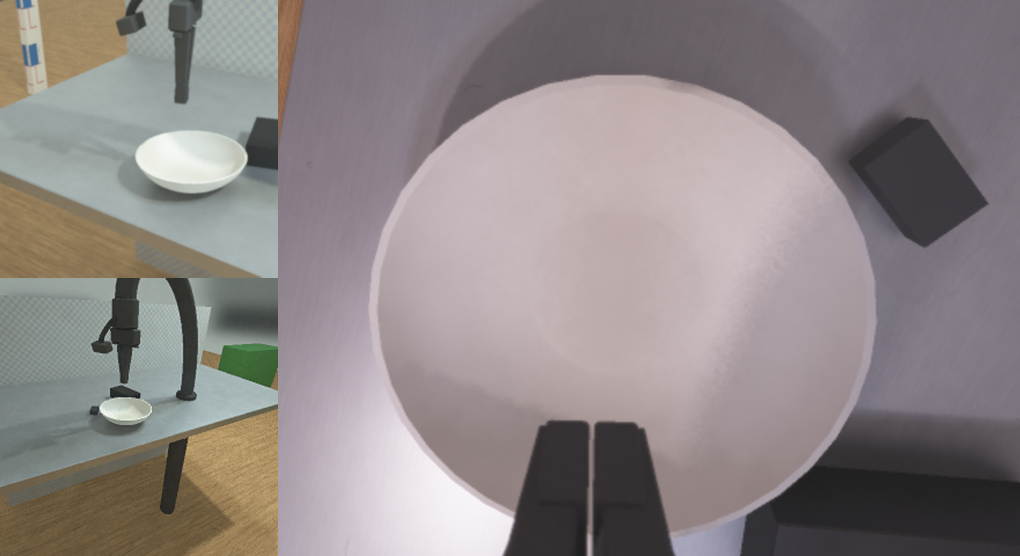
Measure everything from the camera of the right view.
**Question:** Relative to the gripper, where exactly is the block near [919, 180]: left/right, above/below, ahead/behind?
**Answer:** 11.7 centimetres to the right, then 3.2 centimetres up, then 11.8 centimetres forward.

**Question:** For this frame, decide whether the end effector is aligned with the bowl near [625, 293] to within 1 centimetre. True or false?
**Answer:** False.

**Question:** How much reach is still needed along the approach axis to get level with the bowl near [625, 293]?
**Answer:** Around 13.1 centimetres.

